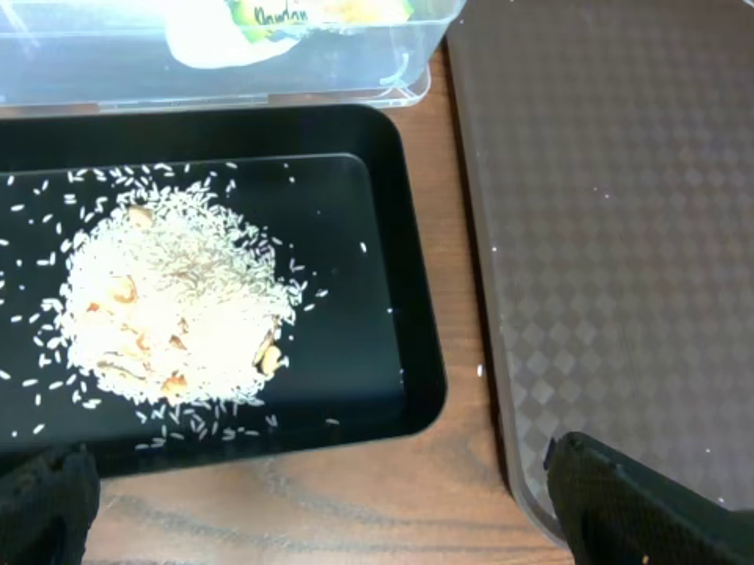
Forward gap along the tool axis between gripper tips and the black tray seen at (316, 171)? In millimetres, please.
252 millimetres
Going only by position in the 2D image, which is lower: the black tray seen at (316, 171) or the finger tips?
the finger tips
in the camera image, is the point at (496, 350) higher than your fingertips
yes
